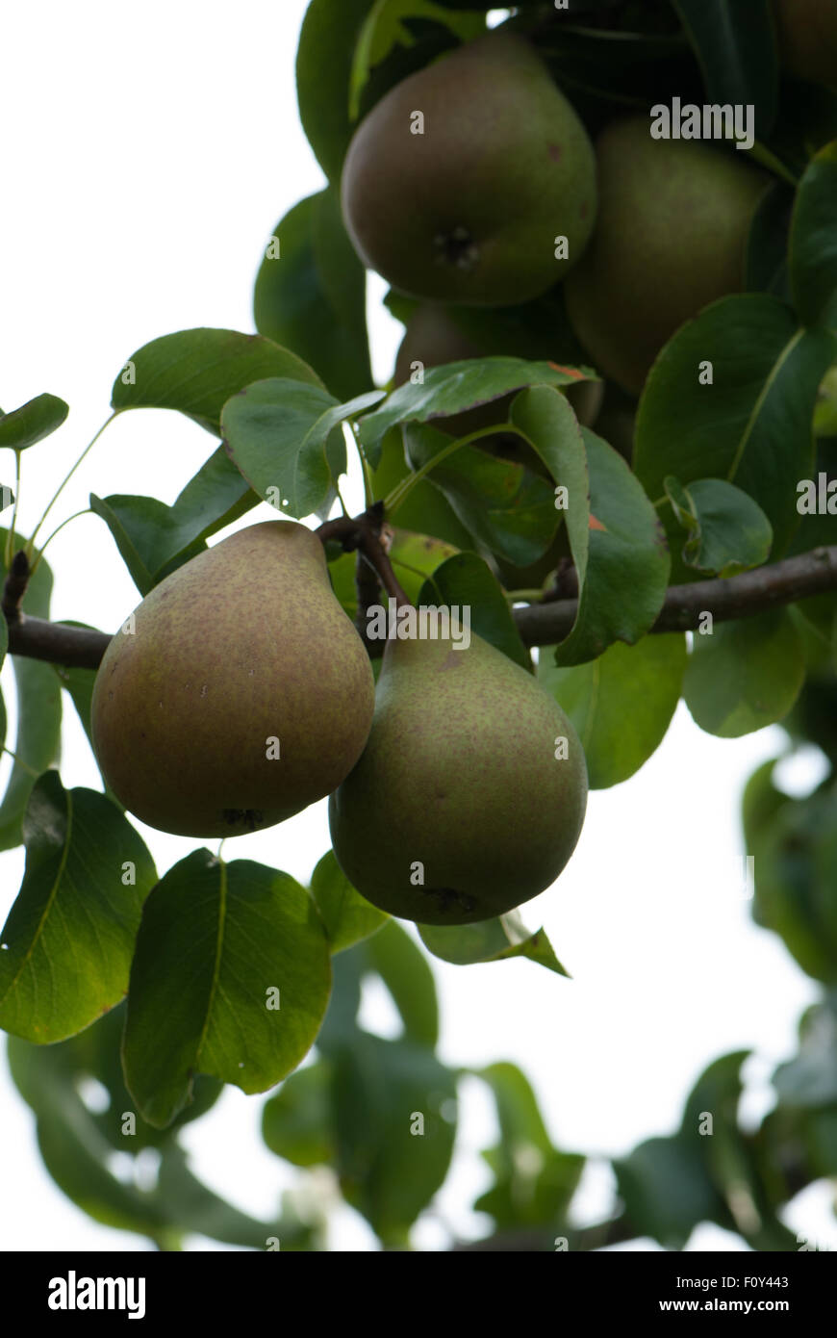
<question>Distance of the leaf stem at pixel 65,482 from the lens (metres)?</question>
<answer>About 0.528 metres</answer>
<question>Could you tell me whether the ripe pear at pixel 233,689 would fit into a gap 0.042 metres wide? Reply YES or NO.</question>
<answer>NO</answer>
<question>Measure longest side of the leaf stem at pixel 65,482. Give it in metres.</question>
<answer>About 0.042 metres</answer>
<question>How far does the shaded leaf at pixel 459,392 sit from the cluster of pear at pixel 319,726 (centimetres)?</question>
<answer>About 9.1 centimetres</answer>
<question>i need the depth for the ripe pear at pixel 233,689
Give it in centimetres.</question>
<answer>About 44.2 centimetres</answer>
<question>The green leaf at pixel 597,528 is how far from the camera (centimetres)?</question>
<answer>About 49.6 centimetres</answer>
